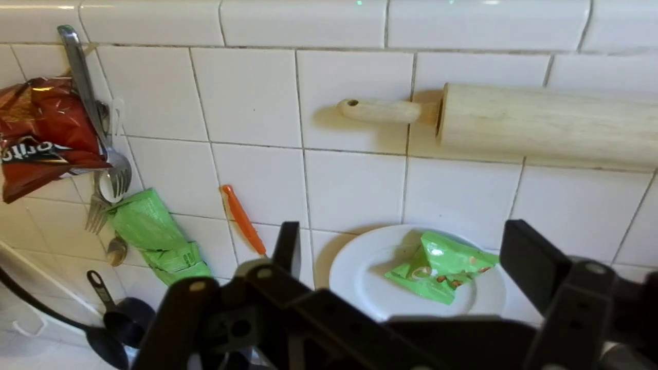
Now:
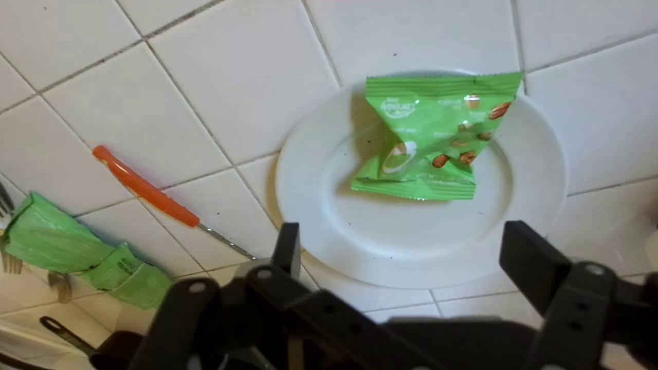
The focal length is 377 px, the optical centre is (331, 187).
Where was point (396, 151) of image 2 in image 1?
[424, 270]
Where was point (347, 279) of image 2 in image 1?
hidden
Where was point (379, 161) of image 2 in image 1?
[409, 268]
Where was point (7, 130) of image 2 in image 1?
[168, 150]
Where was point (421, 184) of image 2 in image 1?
[424, 286]
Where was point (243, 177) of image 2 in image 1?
[311, 237]
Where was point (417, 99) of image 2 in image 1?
[446, 249]
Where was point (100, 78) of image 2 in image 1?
[259, 153]
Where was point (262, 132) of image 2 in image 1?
[341, 219]
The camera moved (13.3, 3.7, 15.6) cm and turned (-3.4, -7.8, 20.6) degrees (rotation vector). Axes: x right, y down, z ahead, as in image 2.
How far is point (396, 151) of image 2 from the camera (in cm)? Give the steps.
Match in image 1: (424, 270)
Lens distortion: small
Corrected for the turn = (424, 270) rotated by (3.4, 7.8, -20.6) degrees = (499, 202)
Shift in x = 499 - 396 = 103 px
Pixels from centre = 499 - 331 = 168 px
Depth = (focal length * move right - pixels from centre * move ahead) / shift = (377 * 13.3 - 168 * 15.6) / 103 = (5014.1 - 2620.8) / 103 = 2393.3 / 103 = 23.2 cm
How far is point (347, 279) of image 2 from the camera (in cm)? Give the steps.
Match in image 1: hidden, so can't triangulate
Depth by eye ≈ 39.3 cm
